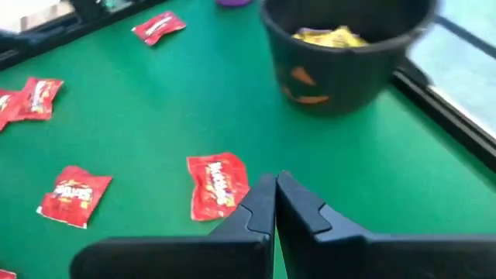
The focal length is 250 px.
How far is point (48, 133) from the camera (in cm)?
40.2
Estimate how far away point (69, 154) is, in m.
0.375
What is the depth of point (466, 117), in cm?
30.0
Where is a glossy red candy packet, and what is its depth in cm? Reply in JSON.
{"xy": [166, 23], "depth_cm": 49.3}
